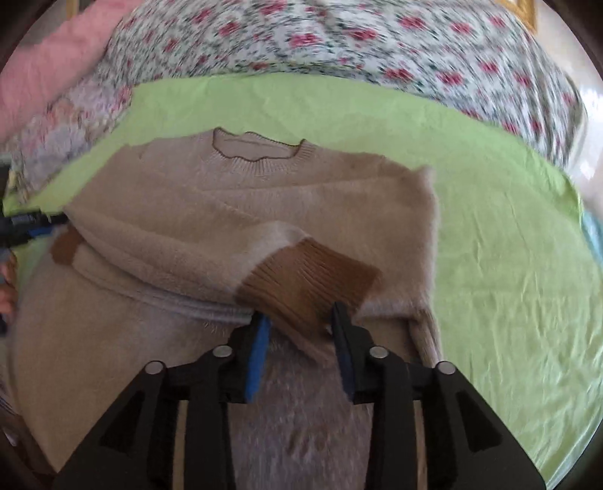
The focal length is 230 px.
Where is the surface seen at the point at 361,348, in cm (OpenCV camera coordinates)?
(2.4, 3.9, 8.1)

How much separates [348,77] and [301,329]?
0.439m

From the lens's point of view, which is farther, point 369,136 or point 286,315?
point 369,136

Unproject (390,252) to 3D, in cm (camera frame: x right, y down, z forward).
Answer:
(6.8, 0.3, 16.1)

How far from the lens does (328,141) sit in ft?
1.082

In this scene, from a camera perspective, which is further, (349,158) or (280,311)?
(349,158)

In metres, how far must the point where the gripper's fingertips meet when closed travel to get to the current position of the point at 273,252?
0.039

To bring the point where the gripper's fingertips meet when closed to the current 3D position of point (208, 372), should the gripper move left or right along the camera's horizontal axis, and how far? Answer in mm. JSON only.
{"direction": "left", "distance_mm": 32}

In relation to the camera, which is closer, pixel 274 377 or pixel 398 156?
pixel 274 377

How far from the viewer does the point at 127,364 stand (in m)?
0.119

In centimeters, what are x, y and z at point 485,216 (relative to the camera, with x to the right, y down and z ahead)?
(22.6, -3.7, 21.1)

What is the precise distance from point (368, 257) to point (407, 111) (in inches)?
13.41

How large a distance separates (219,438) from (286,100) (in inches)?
17.97

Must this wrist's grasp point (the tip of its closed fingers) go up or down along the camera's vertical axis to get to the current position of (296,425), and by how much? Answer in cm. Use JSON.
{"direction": "down", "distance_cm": 5.9}

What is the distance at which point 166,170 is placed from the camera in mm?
269

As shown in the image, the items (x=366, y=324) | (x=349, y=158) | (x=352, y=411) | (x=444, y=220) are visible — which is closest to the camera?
(x=352, y=411)

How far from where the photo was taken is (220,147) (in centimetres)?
29.7

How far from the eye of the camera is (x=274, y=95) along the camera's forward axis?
37.0cm

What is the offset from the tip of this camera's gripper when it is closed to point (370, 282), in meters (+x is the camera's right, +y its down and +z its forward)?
(0.041, -0.016, 0.002)

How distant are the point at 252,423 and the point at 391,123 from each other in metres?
0.434

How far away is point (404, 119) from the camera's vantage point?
1.106 feet

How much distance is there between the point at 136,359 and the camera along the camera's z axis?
123mm

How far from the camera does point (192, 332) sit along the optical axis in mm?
140

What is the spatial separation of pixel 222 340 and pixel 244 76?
497 mm

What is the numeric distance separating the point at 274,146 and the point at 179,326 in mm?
262

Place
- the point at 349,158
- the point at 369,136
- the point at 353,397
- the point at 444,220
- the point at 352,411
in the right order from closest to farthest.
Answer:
the point at 353,397
the point at 352,411
the point at 444,220
the point at 349,158
the point at 369,136

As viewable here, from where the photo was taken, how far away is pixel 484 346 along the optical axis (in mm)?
120
